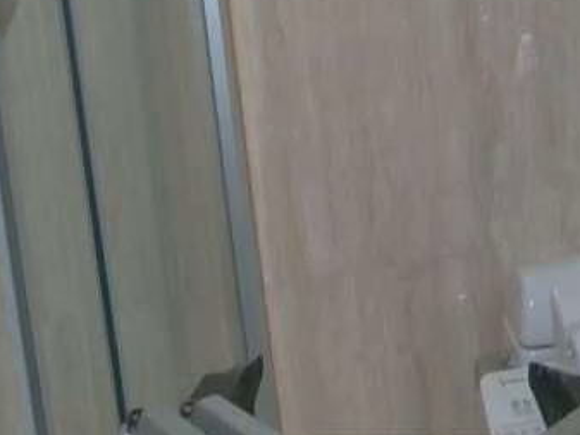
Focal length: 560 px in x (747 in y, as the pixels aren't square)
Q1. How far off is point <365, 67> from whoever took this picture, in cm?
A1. 87.5 centimetres

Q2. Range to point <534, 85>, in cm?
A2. 82.0 centimetres

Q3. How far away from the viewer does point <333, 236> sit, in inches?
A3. 35.1 inches

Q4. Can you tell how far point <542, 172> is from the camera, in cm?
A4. 82.2 centimetres

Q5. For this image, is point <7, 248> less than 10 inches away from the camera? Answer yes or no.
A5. No

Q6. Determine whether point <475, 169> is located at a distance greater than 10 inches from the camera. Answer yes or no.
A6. Yes

